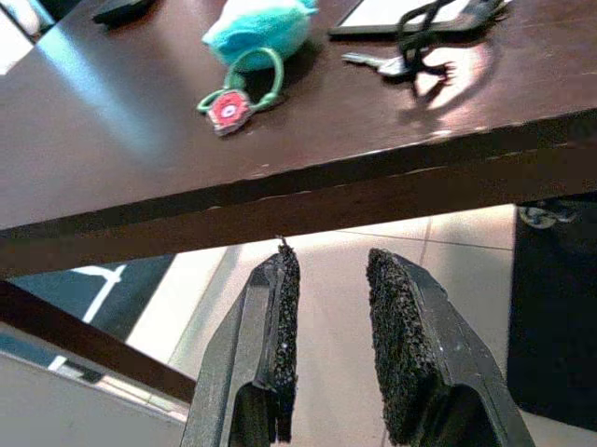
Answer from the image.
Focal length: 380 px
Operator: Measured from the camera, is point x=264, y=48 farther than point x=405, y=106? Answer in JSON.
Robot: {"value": true}
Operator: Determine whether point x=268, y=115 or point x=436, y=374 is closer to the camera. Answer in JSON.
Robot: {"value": "point x=436, y=374"}
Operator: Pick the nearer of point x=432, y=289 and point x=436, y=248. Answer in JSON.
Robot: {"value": "point x=432, y=289"}
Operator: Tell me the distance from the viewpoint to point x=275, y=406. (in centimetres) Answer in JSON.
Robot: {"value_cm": 6.9}
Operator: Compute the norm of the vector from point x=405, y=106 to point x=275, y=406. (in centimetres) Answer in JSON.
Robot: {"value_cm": 14.5}
